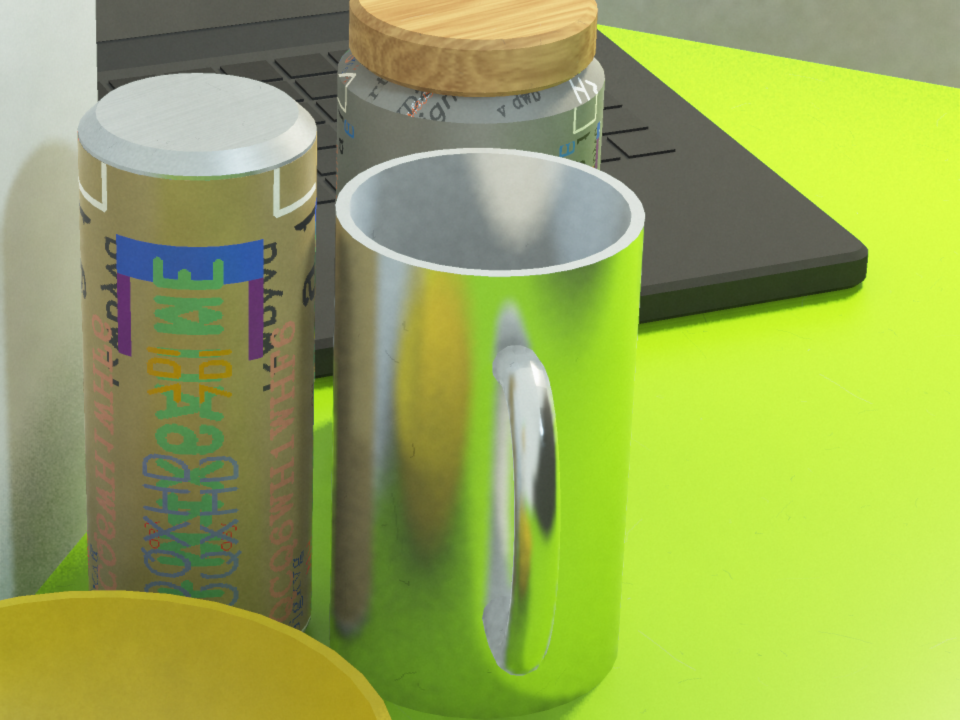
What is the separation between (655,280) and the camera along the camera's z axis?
0.94m

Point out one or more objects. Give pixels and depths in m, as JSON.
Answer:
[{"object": "mug", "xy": [479, 424], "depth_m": 0.720}]

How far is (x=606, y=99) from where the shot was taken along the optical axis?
1.06 metres

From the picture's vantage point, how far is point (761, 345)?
932 millimetres

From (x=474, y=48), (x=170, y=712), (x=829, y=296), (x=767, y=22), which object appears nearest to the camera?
(x=170, y=712)

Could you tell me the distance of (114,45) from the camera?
1.07 m

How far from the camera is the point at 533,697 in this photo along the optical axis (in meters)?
0.76

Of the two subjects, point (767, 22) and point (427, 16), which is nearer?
point (427, 16)

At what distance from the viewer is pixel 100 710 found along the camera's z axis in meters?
0.72

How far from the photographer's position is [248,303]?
72.2cm

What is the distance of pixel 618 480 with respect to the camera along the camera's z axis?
2.460 feet

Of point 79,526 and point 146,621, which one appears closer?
point 146,621

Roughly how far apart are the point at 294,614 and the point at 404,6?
154 mm

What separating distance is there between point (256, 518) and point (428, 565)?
42 mm

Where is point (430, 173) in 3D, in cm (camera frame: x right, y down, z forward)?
(-1.2, -4.3, 76.2)

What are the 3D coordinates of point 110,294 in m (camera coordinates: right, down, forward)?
(-0.082, -0.015, 0.725)

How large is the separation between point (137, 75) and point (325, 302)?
0.18 m

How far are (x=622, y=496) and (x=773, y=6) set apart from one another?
521 mm
